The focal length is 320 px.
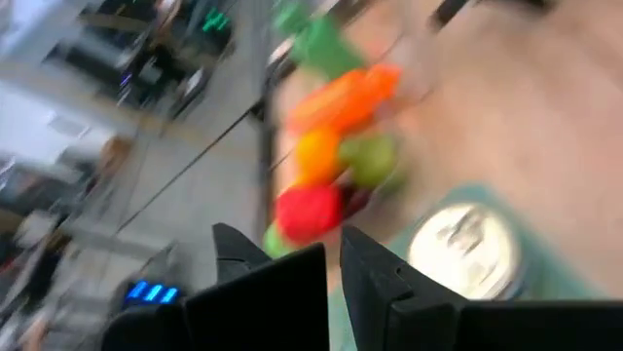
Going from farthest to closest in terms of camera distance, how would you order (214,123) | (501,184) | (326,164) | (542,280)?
(214,123) → (326,164) → (501,184) → (542,280)

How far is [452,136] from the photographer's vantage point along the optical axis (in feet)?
1.285

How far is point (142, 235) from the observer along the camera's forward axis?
3401 mm

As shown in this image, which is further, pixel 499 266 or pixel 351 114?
pixel 351 114

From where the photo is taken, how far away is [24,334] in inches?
72.60

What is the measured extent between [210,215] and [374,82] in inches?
94.77

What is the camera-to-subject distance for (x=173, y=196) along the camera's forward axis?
3406mm

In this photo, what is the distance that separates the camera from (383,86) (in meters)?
0.450

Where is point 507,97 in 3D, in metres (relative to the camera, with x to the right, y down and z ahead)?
(0.223, -0.093, 0.360)

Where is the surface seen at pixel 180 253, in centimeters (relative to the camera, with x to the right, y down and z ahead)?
(-115.7, 64.0, 272.2)

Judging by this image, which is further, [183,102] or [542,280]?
[183,102]

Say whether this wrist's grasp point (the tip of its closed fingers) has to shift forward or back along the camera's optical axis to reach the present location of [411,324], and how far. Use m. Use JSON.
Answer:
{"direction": "back", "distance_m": 0.058}

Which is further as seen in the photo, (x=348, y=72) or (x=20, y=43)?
(x=20, y=43)

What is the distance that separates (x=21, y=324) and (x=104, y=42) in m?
3.387

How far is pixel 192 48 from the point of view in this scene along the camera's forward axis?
4.260m

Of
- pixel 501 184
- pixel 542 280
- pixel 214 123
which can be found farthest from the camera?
pixel 214 123

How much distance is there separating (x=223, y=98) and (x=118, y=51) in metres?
1.672

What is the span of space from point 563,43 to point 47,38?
5541mm

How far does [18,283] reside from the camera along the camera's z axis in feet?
6.423

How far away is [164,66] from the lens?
427.7 cm

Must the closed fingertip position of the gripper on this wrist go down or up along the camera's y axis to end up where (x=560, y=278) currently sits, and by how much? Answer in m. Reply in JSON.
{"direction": "down", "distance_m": 0.068}

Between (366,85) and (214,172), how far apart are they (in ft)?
8.739

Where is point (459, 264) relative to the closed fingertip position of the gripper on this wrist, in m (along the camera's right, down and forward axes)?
(0.109, 0.051, 0.147)

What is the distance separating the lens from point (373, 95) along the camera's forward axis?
1.490 ft

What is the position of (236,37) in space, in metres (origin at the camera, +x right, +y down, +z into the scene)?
(-1.043, -1.889, 4.196)

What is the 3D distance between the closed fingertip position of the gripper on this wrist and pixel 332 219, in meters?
0.253

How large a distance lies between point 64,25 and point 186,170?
8.770 ft
